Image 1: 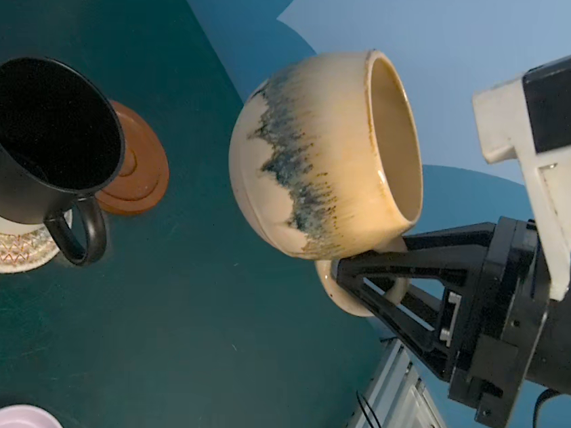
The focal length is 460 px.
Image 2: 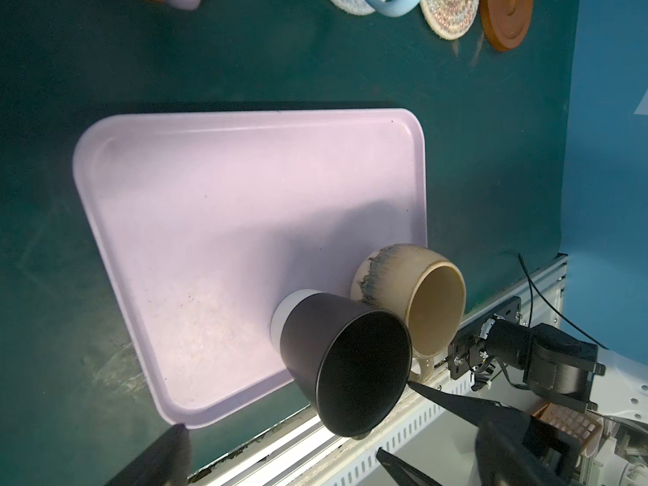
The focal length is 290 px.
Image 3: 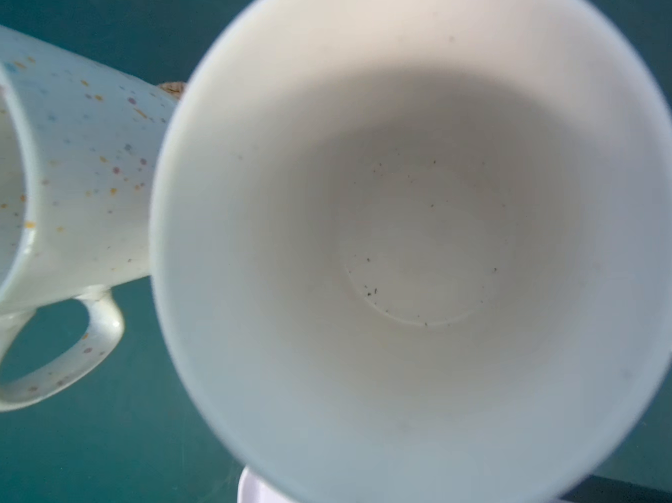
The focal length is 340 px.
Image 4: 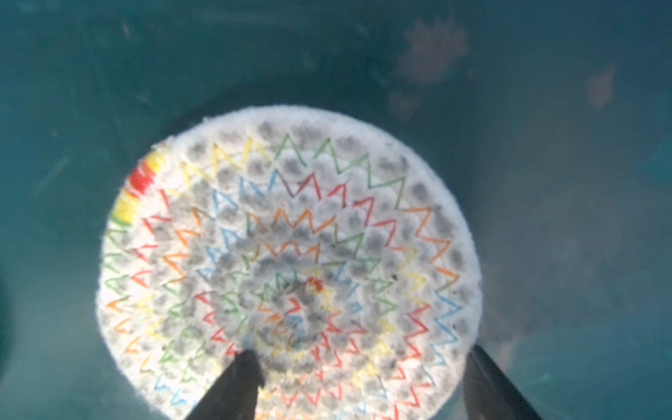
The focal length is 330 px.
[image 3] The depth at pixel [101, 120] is 0.113 m.
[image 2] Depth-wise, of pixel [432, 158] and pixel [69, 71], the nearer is pixel [69, 71].
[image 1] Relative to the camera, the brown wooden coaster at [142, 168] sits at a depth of 0.443 m.
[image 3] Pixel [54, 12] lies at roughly 0.224 m from the camera.
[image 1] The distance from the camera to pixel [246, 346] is 0.472 m.
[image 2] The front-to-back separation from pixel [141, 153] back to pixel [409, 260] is 0.056 m.
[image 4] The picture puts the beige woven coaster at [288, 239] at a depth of 0.089 m.
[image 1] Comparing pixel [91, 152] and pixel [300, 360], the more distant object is pixel [300, 360].
